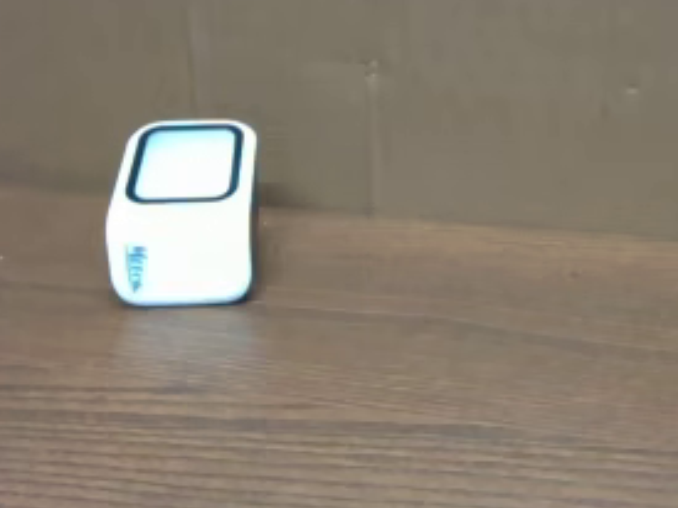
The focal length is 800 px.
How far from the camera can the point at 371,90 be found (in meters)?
0.614

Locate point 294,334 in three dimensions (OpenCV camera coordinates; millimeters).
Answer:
(-26, 49, 495)

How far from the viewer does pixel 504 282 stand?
0.544 m

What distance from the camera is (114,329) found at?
508 mm

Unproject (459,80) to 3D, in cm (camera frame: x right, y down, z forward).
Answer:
(9.1, -13.0, 59.0)

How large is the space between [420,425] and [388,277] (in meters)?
0.164

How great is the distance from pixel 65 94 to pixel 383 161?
282 mm

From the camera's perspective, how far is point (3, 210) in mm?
695

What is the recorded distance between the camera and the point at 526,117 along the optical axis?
0.586 meters

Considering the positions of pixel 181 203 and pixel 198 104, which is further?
pixel 198 104

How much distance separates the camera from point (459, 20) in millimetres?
572

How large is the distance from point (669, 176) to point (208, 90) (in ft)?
1.203

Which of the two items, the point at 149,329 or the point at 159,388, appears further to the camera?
the point at 149,329

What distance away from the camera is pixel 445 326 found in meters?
0.493

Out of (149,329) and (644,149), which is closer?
(149,329)

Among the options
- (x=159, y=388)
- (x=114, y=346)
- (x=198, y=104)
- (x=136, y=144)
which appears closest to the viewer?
(x=159, y=388)

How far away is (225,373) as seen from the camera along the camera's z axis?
1.506 feet

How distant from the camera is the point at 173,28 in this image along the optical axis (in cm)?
64.5

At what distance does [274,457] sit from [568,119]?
338 mm

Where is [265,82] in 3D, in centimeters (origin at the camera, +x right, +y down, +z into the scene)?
(-5.7, -13.6, 64.0)

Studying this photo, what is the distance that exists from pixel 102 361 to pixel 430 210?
0.284 metres

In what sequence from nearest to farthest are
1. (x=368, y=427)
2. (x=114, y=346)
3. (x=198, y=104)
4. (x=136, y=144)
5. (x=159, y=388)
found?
(x=368, y=427) < (x=159, y=388) < (x=114, y=346) < (x=136, y=144) < (x=198, y=104)

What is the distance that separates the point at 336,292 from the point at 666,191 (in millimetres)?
259
